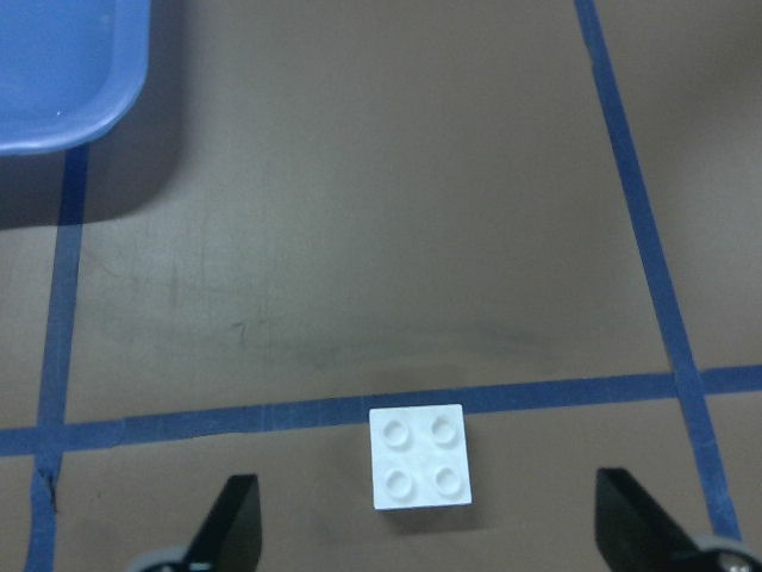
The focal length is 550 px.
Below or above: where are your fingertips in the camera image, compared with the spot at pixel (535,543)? The fingertips appear above the spot at pixel (535,543) in the camera image.
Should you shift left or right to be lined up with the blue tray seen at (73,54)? I'd say left.
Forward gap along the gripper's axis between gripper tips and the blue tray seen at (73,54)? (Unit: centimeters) The blue tray seen at (73,54) is 11.0 centimeters ahead.
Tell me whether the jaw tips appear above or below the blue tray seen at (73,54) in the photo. The jaw tips appear below the blue tray seen at (73,54) in the photo.
